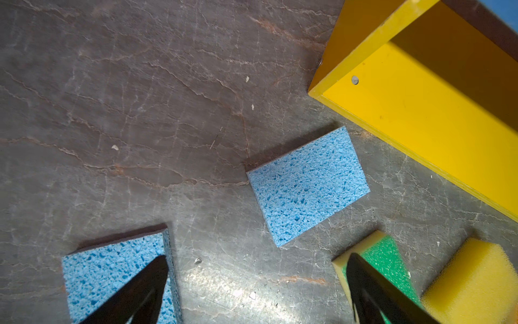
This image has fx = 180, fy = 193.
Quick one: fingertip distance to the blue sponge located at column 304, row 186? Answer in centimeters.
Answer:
10.9
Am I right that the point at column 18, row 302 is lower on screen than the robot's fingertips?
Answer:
yes
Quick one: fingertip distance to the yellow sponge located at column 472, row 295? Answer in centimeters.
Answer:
28.3
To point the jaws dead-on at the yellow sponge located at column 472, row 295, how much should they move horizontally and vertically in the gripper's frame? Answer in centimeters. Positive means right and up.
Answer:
[24.4, -13.2]
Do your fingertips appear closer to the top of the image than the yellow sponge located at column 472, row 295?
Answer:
yes
